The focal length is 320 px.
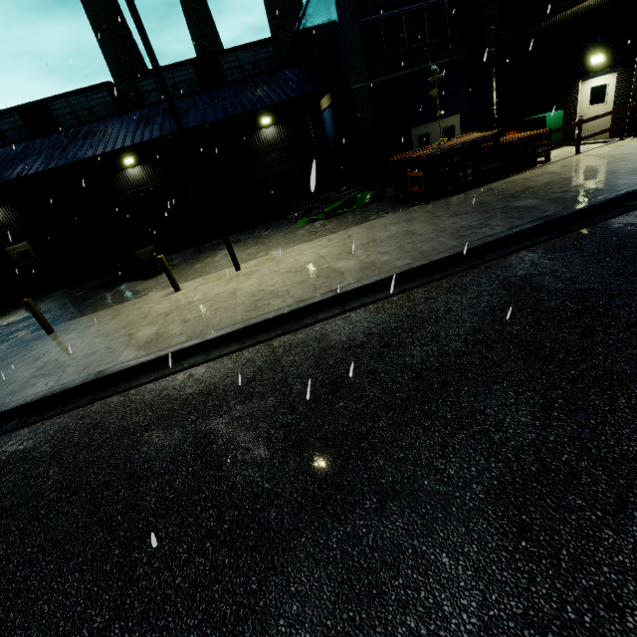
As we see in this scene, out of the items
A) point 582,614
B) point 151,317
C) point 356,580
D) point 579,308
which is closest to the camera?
point 582,614

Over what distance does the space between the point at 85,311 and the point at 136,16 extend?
30.6 ft

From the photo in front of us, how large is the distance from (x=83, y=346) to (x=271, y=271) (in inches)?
205

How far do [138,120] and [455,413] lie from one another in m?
23.1

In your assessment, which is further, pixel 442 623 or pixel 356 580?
pixel 356 580

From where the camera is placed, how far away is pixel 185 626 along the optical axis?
8.12 feet

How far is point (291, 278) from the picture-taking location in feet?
27.4

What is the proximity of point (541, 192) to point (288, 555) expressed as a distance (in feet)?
35.0

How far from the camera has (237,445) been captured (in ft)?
13.1

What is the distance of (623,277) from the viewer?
492cm

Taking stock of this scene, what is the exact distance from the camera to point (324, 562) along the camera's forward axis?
102 inches

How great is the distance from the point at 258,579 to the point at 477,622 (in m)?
1.63

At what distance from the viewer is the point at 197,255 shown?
15906 mm

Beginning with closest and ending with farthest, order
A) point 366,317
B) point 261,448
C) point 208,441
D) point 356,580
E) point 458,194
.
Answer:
point 356,580, point 261,448, point 208,441, point 366,317, point 458,194

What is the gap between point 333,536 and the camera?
9.04ft

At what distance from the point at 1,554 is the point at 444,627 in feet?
15.1

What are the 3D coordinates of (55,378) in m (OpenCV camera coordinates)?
(-5.57, 1.27, 6.73)

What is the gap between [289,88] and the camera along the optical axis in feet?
59.3

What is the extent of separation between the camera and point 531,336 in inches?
169

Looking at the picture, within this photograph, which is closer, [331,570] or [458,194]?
[331,570]

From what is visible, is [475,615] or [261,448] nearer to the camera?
[475,615]

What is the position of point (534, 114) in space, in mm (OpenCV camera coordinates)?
(10928, -10275, 16078)

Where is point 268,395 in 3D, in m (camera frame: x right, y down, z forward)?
(-0.74, 1.14, 4.72)
